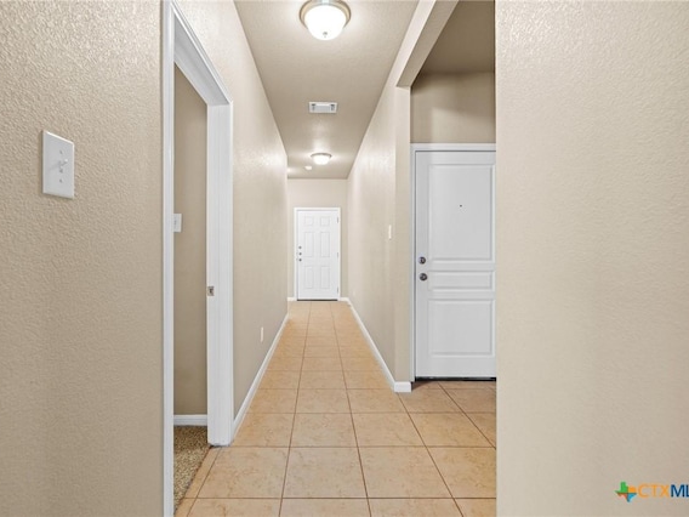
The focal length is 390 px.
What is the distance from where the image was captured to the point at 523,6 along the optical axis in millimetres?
1171

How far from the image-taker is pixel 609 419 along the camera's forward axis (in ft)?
2.78

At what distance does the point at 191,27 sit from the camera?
1508 millimetres

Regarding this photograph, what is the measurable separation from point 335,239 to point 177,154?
5.55 m

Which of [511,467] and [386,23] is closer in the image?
[511,467]

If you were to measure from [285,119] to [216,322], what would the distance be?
2.85 meters

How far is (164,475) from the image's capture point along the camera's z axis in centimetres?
130

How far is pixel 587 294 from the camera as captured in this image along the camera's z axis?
907mm

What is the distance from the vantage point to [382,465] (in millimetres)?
1964

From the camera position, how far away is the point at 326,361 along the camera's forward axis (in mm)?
3811

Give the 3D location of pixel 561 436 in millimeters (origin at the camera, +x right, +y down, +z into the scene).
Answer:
(553, 455, 1007)

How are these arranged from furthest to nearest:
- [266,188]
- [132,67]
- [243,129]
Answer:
[266,188] → [243,129] → [132,67]

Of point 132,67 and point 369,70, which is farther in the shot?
point 369,70

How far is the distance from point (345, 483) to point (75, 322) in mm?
1463

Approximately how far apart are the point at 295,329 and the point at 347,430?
9.70 ft

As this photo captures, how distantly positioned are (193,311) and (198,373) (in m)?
0.39

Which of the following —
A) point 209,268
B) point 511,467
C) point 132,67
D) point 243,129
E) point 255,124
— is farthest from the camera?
point 255,124

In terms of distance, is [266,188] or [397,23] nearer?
[397,23]

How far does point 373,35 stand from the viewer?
8.59 ft

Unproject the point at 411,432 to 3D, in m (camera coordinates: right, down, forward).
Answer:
(0.40, 1.04, 2.33)

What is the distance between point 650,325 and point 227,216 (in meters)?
1.89

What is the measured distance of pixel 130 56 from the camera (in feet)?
3.41

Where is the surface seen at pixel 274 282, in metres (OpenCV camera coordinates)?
(-0.79, 0.27, 4.31)
